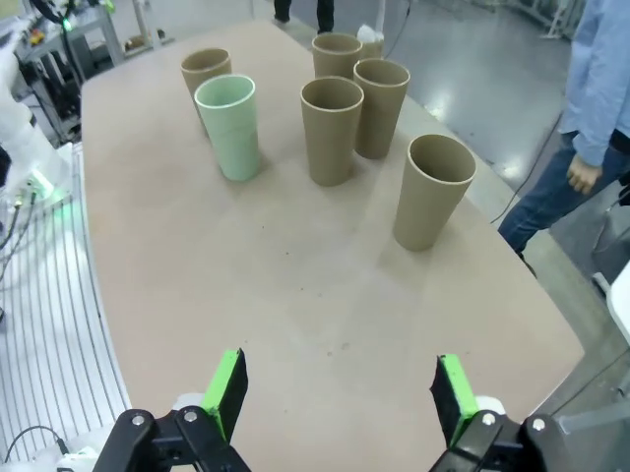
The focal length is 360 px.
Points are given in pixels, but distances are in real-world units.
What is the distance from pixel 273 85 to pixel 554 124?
250.9 centimetres

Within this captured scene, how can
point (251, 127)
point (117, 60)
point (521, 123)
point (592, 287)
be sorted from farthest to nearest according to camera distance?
point (521, 123) → point (117, 60) → point (592, 287) → point (251, 127)

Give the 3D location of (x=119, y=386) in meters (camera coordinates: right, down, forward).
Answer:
(-0.349, 0.251, 0.529)

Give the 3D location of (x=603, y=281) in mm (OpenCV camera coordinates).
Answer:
(1556, 188, 1437)

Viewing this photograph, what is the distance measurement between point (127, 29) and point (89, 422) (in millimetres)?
3995

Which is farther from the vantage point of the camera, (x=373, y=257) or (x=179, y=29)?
(x=179, y=29)

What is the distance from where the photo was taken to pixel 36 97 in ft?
5.622

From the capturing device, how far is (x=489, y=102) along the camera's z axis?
2268 mm

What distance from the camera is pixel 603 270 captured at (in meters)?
1.531

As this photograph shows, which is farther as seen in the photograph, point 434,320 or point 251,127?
point 251,127

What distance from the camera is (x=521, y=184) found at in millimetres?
1843

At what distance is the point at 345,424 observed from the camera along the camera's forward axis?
1.269 feet

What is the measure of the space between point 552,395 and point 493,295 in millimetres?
1246

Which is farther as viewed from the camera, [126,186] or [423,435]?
[126,186]

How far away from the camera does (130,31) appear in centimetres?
297.5

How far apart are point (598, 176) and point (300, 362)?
88.8cm

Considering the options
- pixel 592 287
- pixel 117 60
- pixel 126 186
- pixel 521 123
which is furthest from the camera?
pixel 521 123

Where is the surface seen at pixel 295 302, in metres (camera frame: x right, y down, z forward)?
(-0.026, 0.075, 0.471)

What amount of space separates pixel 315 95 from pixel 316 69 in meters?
0.118

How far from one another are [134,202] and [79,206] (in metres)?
0.327

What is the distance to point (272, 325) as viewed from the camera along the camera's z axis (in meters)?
0.453

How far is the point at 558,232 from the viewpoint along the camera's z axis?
1671mm

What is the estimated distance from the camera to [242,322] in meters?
0.456
